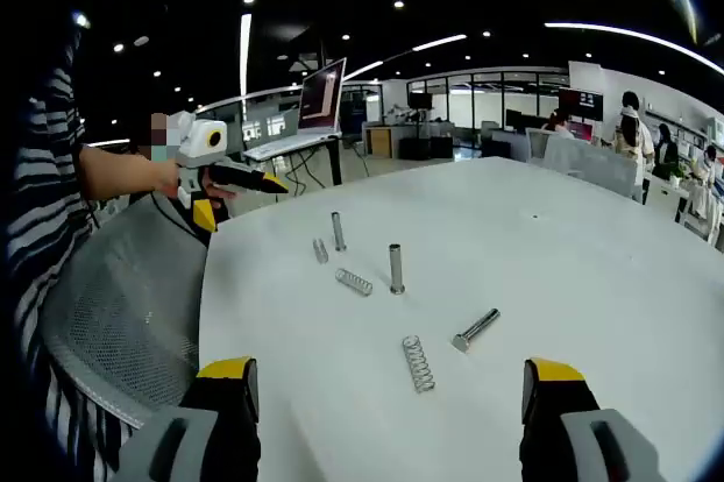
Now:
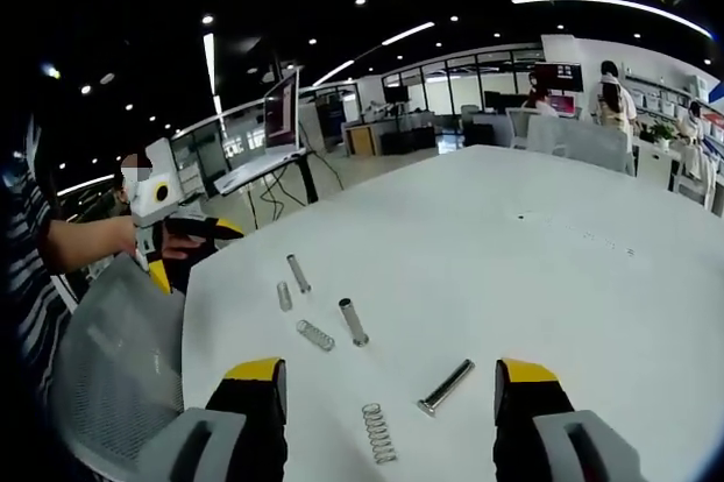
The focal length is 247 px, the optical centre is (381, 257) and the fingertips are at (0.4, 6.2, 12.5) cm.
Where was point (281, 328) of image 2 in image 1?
[318, 276]
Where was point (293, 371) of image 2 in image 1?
[331, 311]
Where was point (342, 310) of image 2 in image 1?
[391, 253]
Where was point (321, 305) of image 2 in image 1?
[358, 260]
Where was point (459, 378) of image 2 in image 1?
[488, 322]
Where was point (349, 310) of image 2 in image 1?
[397, 254]
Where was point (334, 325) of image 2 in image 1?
[372, 276]
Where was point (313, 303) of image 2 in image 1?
[349, 258]
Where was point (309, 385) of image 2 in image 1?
[347, 323]
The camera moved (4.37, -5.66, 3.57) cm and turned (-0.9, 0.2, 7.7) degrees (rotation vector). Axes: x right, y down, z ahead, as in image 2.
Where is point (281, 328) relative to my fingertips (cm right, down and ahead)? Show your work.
Same point in image 1: (318, 276)
Lens distortion: too large to triangulate
Depth ≈ 27.9 cm
Right of the camera ≈ -12.4 cm
Down from the camera ≈ 8.9 cm
From the fingertips = (right, down, depth) − fingertips = (-12.4, 8.9, 27.9) − (0.4, 6.2, 12.5) = (-12.8, 2.7, 15.4) cm
Between the fingers? no
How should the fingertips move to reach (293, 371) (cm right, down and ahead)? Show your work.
Same point in image 1: (331, 311)
Lens distortion: too large to triangulate
Depth ≈ 22.3 cm
Right of the camera ≈ -9.0 cm
Down from the camera ≈ 11.8 cm
From the fingertips = (right, down, depth) − fingertips = (-9.0, 11.8, 22.3) − (0.4, 6.2, 12.5) = (-9.4, 5.6, 9.8) cm
Between the fingers? no
